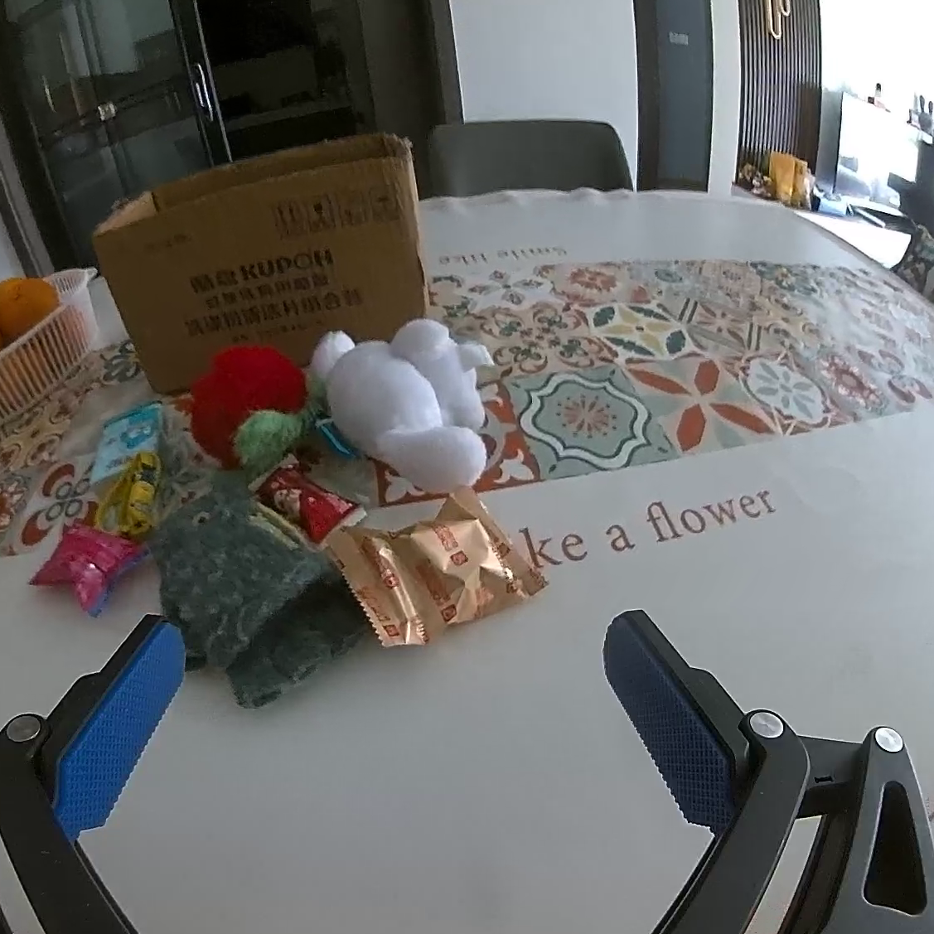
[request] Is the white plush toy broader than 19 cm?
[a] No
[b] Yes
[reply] a
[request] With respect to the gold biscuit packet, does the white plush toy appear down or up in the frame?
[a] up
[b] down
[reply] a
